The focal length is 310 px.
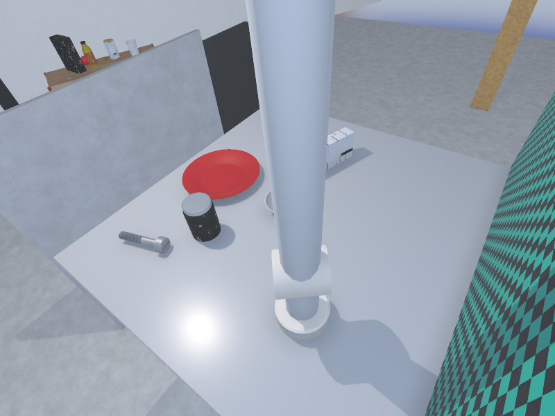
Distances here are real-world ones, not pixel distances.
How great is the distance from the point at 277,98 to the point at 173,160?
123.4cm

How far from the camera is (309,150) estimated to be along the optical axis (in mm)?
277

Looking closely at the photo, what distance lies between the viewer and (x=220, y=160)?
0.96 m

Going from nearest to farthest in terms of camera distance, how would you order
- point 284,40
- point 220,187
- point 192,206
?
point 284,40 → point 192,206 → point 220,187

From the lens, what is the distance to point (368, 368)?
530mm

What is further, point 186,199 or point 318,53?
point 186,199

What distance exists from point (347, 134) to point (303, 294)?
542mm

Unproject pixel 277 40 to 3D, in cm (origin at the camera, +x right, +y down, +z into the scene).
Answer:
(0.0, -11.1, 20.6)

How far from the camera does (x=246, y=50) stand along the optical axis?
2.00 metres

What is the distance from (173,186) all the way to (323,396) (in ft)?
2.18

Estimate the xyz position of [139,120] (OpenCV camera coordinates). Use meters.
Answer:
(-0.520, -0.329, 1.172)

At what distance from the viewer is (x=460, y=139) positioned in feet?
7.76

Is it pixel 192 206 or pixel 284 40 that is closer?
pixel 284 40

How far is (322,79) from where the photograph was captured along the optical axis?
23.4 cm

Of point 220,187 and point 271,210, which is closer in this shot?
point 271,210

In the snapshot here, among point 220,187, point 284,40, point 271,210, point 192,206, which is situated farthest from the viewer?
point 220,187

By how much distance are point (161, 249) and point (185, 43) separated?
0.89m

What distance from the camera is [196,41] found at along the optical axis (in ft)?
4.07

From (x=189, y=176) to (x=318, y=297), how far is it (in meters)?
0.55

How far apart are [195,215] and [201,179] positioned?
25.3 cm

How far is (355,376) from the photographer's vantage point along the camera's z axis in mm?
523

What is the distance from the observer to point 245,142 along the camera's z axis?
1036 millimetres

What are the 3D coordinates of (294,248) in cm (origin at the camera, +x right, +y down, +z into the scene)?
(2.2, 5.2, 39.6)
